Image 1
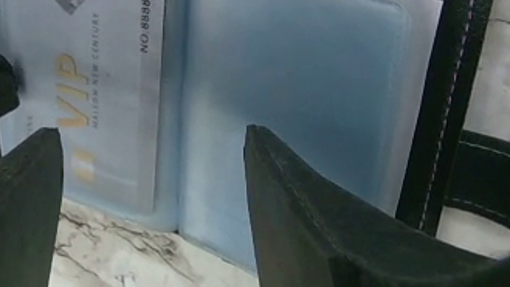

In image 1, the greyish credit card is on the left.
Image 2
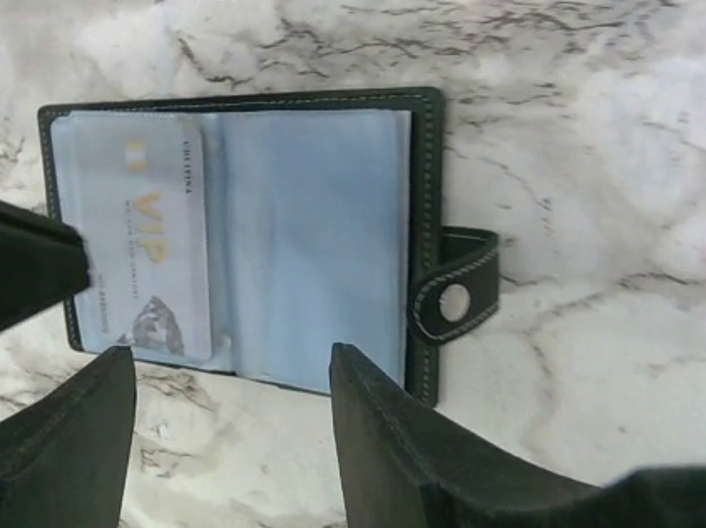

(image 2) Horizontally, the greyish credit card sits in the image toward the left.
